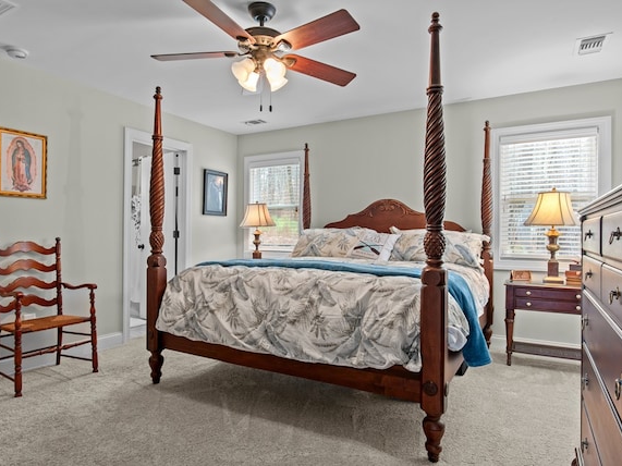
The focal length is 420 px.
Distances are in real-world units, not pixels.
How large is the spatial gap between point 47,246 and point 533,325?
14.5ft

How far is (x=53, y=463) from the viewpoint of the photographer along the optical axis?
6.39 ft

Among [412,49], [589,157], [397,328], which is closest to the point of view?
[397,328]

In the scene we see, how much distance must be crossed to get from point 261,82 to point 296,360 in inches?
93.8

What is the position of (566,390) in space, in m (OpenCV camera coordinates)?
(1.78, 1.10, 2.94)

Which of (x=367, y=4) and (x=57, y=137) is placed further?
(x=57, y=137)

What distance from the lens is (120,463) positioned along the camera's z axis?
6.42ft

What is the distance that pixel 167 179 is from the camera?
502cm

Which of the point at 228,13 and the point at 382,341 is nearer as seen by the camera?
the point at 382,341

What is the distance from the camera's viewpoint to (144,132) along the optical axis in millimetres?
4327

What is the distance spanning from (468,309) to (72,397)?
2.56 m

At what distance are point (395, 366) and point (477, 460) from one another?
57 cm

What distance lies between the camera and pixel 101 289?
3.96 metres

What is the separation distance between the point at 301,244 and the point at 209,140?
1.92 metres

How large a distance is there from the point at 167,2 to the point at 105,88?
5.99ft

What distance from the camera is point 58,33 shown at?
282 centimetres

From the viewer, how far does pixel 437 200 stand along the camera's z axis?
210 cm

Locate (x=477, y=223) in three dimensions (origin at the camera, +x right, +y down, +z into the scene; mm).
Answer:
(1672, -93, 4219)

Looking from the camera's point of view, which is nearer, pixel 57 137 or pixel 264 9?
pixel 264 9

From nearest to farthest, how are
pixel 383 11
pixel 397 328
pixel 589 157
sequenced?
pixel 397 328, pixel 383 11, pixel 589 157

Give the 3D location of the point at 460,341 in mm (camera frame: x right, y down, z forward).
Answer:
(753, 547, 2122)

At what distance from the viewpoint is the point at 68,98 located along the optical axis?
12.0 ft

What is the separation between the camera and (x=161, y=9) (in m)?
2.48
